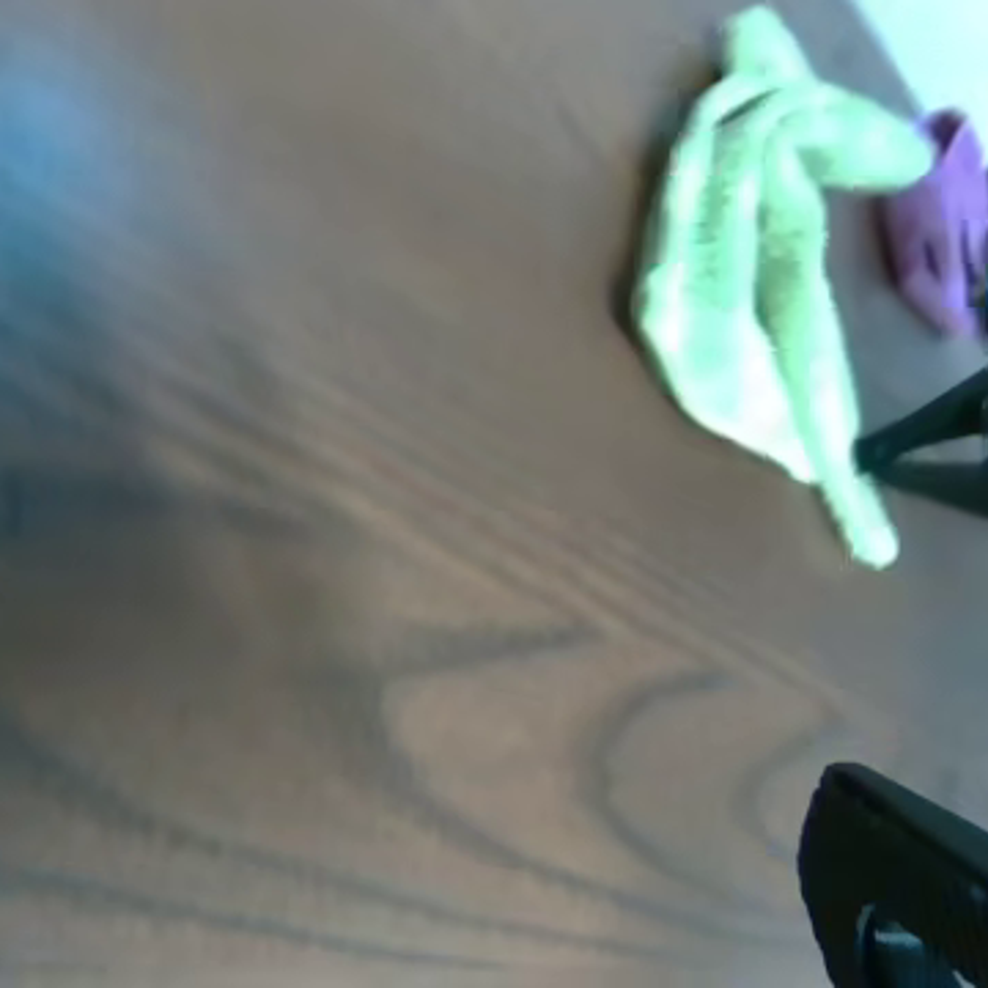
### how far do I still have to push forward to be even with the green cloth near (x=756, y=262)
Approximately 324 millimetres.

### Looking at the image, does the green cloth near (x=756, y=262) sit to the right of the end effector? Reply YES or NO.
YES.

